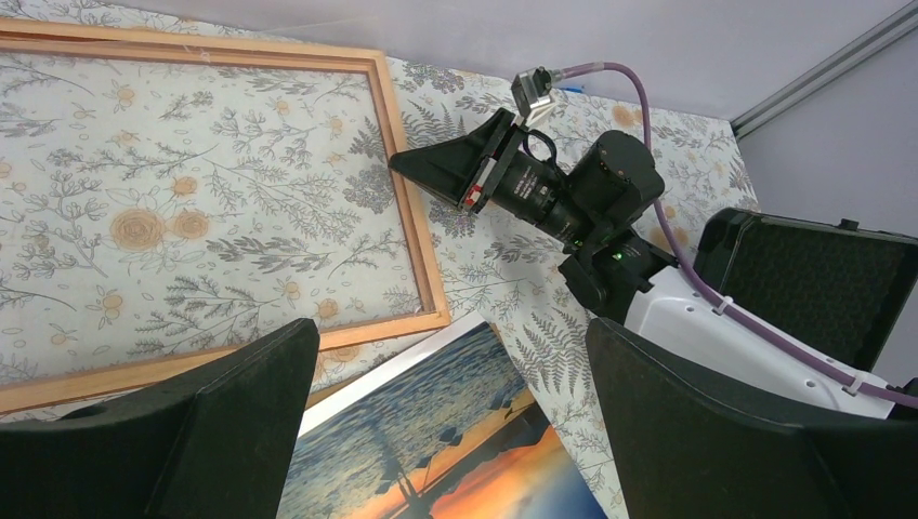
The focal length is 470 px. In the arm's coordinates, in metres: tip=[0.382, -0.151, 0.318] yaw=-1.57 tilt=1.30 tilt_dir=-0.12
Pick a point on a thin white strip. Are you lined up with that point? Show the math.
Thin white strip: at (431, 345)
Where the gripper would land, going straight down: (324, 408)
Error right in the picture ≈ 0.095 m
Error up in the picture ≈ 0.064 m
Picture right, in the arm's axes = (cos(yaw), sin(yaw)) = (cos(-1.57), sin(-1.57)) = (0.001, -1.000)
Picture up, in the arm's axes = (-sin(yaw), cos(yaw)) = (1.000, 0.001)
Move = error right × picture right + error up × picture up = 0.095 × (0.001, -1.000) + 0.064 × (1.000, 0.001) = (0.064, -0.095) m
Goal = tip + move = (0.382, -0.151) + (0.064, -0.095) = (0.446, -0.246) m
Distance to move = √(0.064² + (-0.095)²) = 0.115 m
Lined up (within 0.02 m)? 0.115 ≥ 0.02, so no
